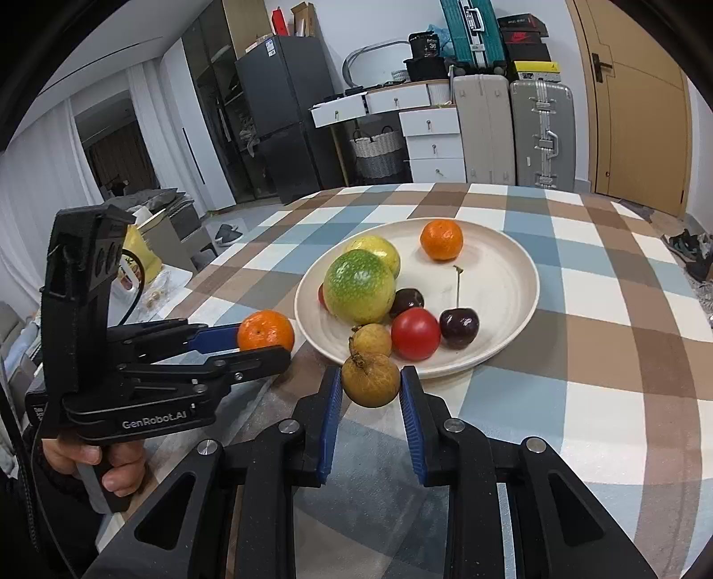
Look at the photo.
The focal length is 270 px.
How wide is the green fruit at (360, 286) from the gripper's point of view?
Answer: About 4.7 cm.
Hey, how wide's the cherry tomato at (414, 328)?
Answer: About 3.0 cm.
Which is farther away in this picture, the cream plate at (498, 280) or the green fruit at (360, 286)?
Answer: The cream plate.
